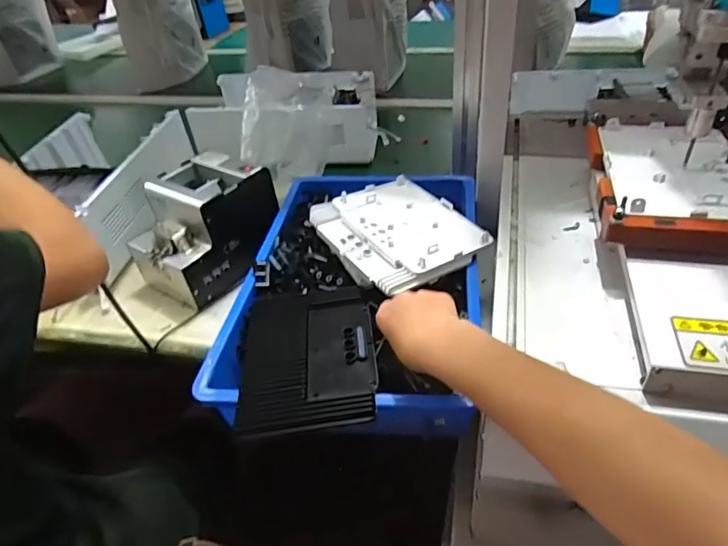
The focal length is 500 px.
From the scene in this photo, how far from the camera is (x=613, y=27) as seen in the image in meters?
1.491

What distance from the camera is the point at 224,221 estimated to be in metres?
0.692

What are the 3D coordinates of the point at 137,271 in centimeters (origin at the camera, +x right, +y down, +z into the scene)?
(-33.9, -0.3, 77.5)

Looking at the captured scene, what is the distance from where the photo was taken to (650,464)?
0.788 feet

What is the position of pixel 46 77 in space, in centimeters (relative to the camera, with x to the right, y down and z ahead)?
(-101.9, -63.2, 167.6)

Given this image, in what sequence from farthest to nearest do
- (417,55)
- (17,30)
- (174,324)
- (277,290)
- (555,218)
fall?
(17,30)
(417,55)
(174,324)
(277,290)
(555,218)

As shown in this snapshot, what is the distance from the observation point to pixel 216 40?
187.6cm

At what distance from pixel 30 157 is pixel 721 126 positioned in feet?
3.255

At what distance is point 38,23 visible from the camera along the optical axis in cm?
161.0

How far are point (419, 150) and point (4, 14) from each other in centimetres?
136.1

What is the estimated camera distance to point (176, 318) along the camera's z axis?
709 mm

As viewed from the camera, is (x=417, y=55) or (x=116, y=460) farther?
(x=417, y=55)

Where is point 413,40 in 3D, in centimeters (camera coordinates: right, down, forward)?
(20.5, -94.2, 200.3)

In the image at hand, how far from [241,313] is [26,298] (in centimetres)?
20.2

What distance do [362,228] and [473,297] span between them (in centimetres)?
16.7

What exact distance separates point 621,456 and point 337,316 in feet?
1.134

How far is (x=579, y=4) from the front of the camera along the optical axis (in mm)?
1492

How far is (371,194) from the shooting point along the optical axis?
2.221ft

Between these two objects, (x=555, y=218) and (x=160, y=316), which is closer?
(x=555, y=218)

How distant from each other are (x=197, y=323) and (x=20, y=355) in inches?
8.60

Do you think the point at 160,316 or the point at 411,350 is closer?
the point at 411,350

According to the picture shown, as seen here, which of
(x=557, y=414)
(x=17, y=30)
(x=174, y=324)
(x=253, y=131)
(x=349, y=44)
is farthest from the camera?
(x=17, y=30)

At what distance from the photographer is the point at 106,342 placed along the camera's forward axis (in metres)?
0.686
